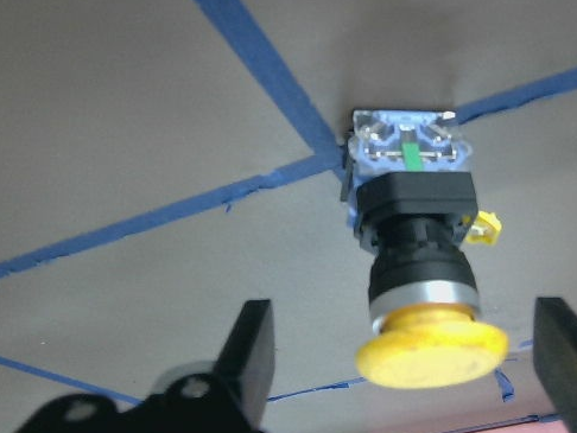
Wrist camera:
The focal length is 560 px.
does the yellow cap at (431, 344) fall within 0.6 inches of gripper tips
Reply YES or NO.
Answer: NO
